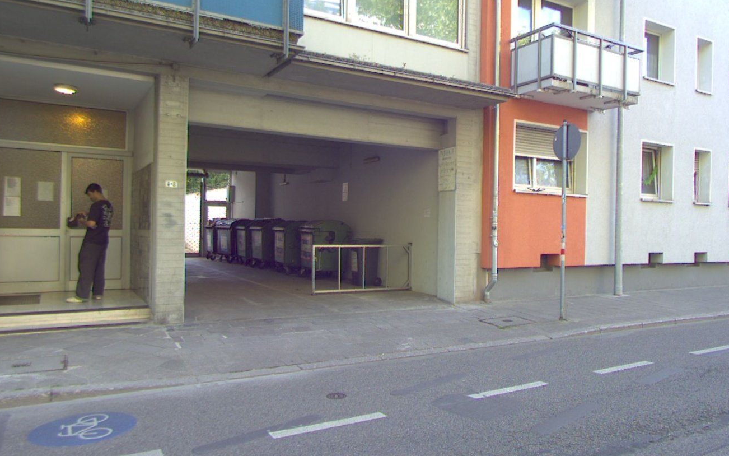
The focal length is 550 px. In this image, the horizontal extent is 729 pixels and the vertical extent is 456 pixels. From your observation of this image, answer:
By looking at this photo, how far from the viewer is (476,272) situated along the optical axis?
1051 cm

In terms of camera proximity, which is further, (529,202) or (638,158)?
(638,158)

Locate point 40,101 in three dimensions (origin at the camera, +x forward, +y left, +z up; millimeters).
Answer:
(9181, 5353, 2006)

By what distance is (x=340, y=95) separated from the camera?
359 inches

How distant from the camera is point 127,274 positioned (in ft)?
31.9

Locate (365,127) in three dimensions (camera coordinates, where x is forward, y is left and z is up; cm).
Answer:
(996, -3, 175)

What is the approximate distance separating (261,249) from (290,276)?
10.6 feet

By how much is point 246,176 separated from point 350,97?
37.7 ft

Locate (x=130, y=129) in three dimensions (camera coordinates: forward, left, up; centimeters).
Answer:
(976, 411, 167)

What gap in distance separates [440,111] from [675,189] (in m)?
7.19

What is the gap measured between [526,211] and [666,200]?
474cm

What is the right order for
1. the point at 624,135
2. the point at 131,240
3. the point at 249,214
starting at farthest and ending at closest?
the point at 249,214
the point at 624,135
the point at 131,240

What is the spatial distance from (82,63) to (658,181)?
1267cm

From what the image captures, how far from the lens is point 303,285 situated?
11.7m

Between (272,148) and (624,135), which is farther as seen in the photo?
(272,148)

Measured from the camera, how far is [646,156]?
45.2 feet

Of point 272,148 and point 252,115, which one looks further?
point 272,148

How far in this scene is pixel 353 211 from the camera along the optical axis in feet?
45.9

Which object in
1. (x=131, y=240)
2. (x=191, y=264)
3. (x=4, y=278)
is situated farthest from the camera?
(x=191, y=264)

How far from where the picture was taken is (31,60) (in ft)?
23.6

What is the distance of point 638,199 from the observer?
12.7 meters

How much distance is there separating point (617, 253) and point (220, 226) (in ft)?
41.0

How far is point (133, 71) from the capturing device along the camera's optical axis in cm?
777
